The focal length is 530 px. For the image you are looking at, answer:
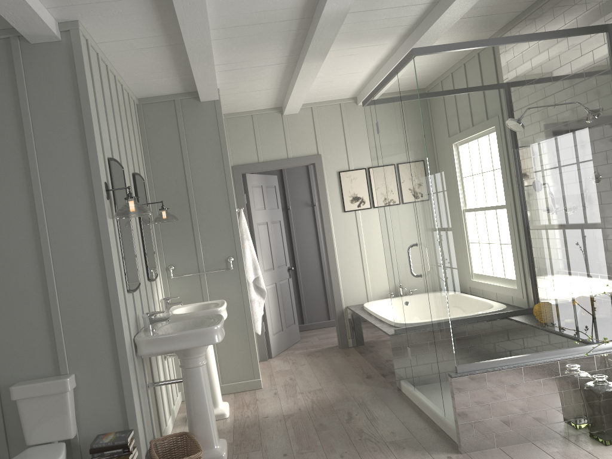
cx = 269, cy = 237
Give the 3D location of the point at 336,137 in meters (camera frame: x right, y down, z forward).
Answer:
(0.76, -1.13, 5.94)

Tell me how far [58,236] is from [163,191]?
1844mm

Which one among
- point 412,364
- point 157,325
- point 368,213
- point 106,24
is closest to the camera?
point 106,24

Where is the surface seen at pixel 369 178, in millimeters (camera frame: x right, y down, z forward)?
(1130, -664, 5963)

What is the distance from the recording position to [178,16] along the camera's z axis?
2934 mm

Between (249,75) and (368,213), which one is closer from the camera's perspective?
(249,75)

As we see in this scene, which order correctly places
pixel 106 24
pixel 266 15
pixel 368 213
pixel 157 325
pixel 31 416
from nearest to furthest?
pixel 31 416
pixel 106 24
pixel 266 15
pixel 157 325
pixel 368 213

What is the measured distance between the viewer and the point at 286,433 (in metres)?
3.73

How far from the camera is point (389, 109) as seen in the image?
3630mm

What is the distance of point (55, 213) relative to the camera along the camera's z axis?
3.03 meters

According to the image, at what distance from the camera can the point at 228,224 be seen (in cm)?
485

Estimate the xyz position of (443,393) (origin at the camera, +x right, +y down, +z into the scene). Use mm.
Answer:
(1112, 996, 3376)

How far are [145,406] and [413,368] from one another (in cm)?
195

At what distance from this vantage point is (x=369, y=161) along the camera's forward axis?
5962 millimetres

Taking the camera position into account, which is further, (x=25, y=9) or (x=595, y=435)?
(x=595, y=435)

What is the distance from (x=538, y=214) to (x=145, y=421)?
8.76ft

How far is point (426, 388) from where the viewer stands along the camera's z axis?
3.70 meters

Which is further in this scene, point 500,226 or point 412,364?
point 412,364

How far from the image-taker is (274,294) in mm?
6191

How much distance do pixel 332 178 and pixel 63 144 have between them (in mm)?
3473

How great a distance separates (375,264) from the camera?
5.97 meters

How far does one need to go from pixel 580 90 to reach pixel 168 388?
354cm

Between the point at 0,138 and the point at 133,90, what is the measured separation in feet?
5.55
